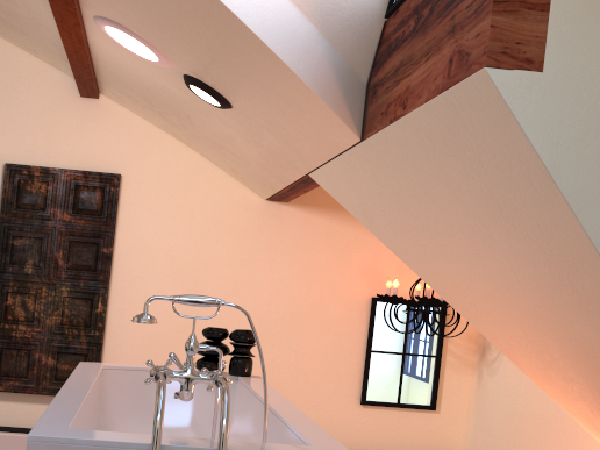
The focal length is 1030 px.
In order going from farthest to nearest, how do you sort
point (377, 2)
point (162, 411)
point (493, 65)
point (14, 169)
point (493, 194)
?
point (14, 169)
point (377, 2)
point (493, 194)
point (162, 411)
point (493, 65)

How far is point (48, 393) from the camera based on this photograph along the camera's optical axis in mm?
5668

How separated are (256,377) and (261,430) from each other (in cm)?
91

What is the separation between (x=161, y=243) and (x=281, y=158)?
156 centimetres

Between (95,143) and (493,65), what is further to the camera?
(95,143)

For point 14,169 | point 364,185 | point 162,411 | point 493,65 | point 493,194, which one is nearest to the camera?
point 493,65

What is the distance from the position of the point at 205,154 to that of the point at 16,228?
1.13 metres

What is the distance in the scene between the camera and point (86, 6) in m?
3.97

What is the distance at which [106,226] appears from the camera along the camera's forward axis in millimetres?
5769

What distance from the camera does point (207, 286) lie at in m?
5.89

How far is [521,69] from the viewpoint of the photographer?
224 centimetres

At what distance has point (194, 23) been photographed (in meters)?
3.36

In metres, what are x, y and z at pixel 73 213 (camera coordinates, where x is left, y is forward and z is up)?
(1.27, 5.75, 0.07)

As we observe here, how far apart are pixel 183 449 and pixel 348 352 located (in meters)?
3.62

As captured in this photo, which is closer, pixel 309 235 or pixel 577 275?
pixel 577 275

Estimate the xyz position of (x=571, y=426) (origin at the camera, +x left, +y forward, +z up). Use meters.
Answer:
(-1.23, 4.72, -0.92)

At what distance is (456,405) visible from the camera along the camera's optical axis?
6093mm

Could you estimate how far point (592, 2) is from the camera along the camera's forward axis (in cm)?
228

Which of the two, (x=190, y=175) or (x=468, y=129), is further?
(x=190, y=175)

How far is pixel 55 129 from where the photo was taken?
5.82 meters

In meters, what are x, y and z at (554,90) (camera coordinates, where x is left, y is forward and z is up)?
(-0.54, 2.25, 0.28)

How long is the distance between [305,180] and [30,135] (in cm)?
189

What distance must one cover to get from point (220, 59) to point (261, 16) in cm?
54
